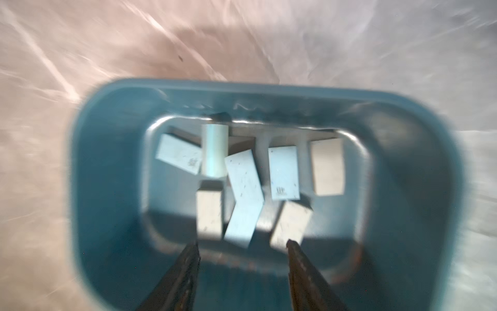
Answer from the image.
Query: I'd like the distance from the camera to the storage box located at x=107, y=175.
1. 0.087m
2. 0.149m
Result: 2. 0.149m
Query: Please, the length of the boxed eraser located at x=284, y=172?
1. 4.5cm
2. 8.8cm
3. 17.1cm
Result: 1. 4.5cm
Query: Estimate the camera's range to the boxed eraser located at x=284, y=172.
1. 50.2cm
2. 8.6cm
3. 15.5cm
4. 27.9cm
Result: 3. 15.5cm
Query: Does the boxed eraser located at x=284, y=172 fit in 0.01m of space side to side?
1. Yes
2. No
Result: 2. No
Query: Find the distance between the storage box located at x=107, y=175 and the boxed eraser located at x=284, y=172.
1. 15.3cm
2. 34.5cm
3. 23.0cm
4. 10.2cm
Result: 1. 15.3cm
